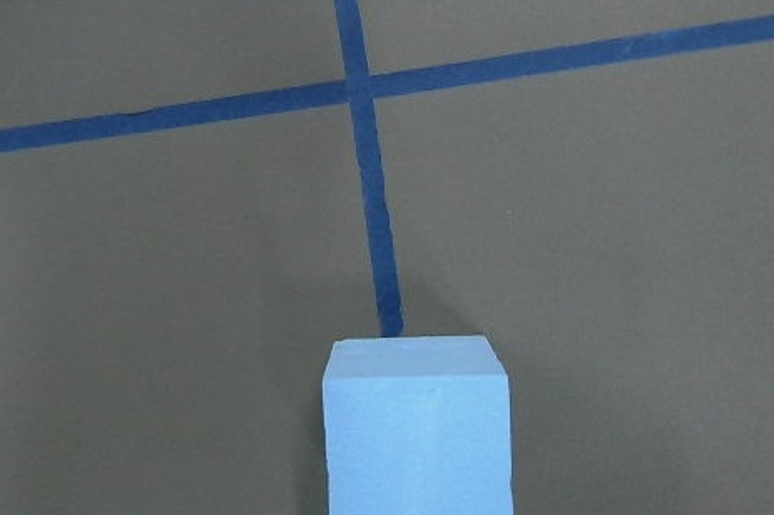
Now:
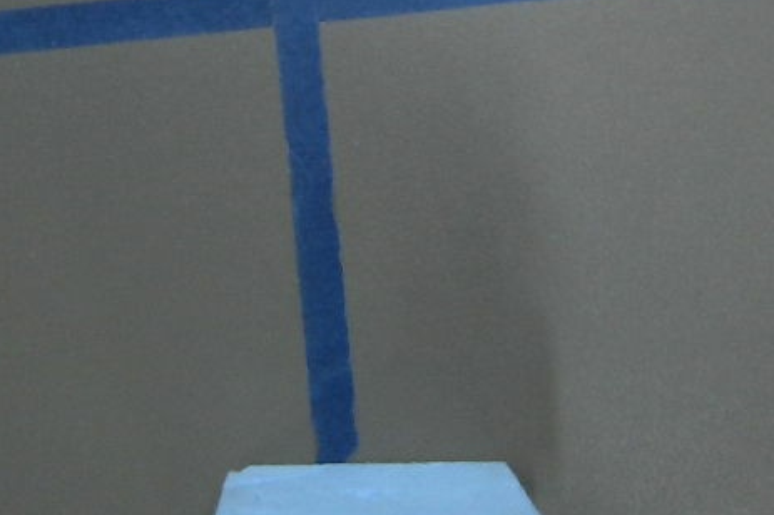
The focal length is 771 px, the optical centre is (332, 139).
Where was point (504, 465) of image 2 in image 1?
[482, 336]
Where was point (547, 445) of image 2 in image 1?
[515, 323]
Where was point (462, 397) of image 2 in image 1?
[459, 293]
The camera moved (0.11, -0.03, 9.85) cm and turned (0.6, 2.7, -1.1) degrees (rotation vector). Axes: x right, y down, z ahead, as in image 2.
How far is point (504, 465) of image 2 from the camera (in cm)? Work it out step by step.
Match in image 1: (482, 336)
Lens distortion: small
With the camera's turn undone = (482, 336) rotated by (-0.6, -2.7, 1.1) degrees = (441, 346)
Disparity in y = 346 - 465 = -119 px
Pixels from centre = 346 - 139 = 207 px
Depth = (focal length × move down - pixels from centre × move ahead) / disparity = (771 × (-0.03) - 207 × 9.85) / (-119) = (-23.13 - 2038.95) / (-119) = -2062.08 / (-119) = 17.3 cm
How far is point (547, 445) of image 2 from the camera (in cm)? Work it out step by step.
Match in image 1: (515, 323)
Lens distortion: small
With the camera's turn undone = (515, 323) rotated by (-0.6, -2.7, 1.1) degrees = (474, 333)
Disparity in y = 333 - 445 = -112 px
Pixels from centre = 333 - 139 = 194 px
Depth = (focal length × move down - pixels from centre × move ahead) / disparity = (771 × (-0.03) - 194 × 9.85) / (-112) = (-23.13 - 1910.9) / (-112) = -1934.03 / (-112) = 17.3 cm
